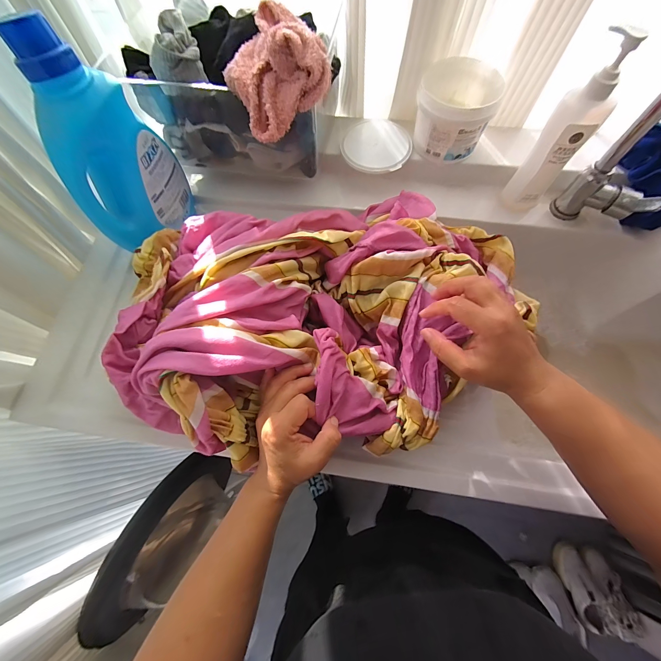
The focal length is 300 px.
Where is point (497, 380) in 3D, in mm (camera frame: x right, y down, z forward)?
(158, 48, 285)

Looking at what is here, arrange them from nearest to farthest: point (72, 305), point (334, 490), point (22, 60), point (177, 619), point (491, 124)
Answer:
1. point (177, 619)
2. point (22, 60)
3. point (72, 305)
4. point (491, 124)
5. point (334, 490)

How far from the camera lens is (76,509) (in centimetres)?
58.9

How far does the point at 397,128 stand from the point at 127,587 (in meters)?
1.144

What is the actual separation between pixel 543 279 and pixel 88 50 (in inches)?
34.86

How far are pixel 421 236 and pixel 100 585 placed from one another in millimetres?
899

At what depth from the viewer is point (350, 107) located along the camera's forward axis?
1.865ft

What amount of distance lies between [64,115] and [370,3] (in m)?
0.483

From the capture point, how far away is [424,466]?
407 millimetres

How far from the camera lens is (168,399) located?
0.270 m

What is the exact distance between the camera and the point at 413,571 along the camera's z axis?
29.7cm

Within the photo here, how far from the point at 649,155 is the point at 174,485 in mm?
1112

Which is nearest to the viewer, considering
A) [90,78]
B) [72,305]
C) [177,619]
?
[177,619]

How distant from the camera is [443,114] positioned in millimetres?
457

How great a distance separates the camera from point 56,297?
0.498m

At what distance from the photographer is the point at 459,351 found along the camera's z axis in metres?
0.296

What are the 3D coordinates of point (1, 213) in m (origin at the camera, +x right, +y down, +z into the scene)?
(-0.473, -0.169, 0.431)

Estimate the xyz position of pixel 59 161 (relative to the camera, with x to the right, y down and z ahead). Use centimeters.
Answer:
(-32.7, -20.5, 36.3)

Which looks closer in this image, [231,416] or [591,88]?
[231,416]

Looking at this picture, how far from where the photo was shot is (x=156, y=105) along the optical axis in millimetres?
448

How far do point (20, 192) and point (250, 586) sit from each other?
573mm

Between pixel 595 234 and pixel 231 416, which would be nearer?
pixel 231 416

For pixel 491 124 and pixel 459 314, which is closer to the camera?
pixel 459 314
